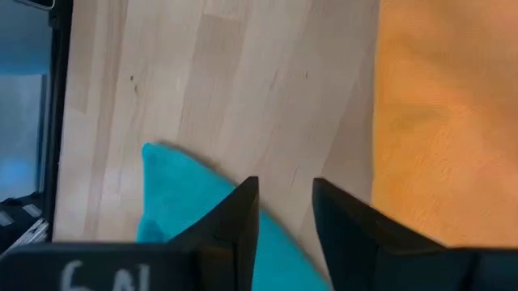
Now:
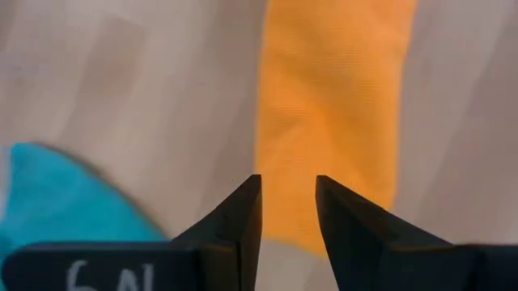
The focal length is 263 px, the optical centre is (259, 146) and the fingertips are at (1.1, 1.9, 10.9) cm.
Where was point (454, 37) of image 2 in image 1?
out of view
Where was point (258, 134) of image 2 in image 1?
[376, 126]
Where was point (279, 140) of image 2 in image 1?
[409, 132]
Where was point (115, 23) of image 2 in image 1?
[214, 19]
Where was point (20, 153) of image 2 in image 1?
[149, 151]
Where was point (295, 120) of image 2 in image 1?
[430, 109]
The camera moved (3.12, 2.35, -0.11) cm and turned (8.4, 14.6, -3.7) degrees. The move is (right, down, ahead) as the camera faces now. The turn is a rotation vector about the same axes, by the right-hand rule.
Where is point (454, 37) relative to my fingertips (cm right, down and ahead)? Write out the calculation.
Match in image 1: out of view, so can't triangulate
Depth ~ 16.9 cm
Right of the camera ~ 12.7 cm
Down from the camera ~ -7.1 cm
Offset = (right, down, depth) - fingertips = (12.7, -7.1, 16.9) - (1.1, 1.9, 10.9) = (11.6, -9.0, 6.0) cm
Is that point where the fingertips would close? no
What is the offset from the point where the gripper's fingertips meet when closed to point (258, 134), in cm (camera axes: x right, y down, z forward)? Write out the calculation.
Match in image 1: (376, 126)
Lens distortion: small
Corrected for the turn = (376, 126) rotated by (-8.4, -14.6, 3.7) degrees = (302, 170)
Shift in x = 302 - 258 = 44 px
Pixels from centre = 302 - 259 = 43 px
Depth = (focal length * move right - pixels from centre * move ahead) / shift = (263 * 3.12 - 43 * (-0.11)) / 44 = (820.56 - (-4.73)) / 44 = 825.29 / 44 = 18.8 cm
Right of the camera = (x - centre x) * depth / focal length = (258 - 259) * 18.8 / 263 = -0.1 cm
Down from the camera = (y - centre y) * depth / focal length = (134 - 146) * 18.8 / 263 = -0.9 cm
Offset = (right, down, depth) - fingertips = (-0.1, -0.9, 18.8) - (1.1, 1.9, 10.9) = (-1.2, -2.8, 7.9) cm
Is that point where the fingertips would close? no
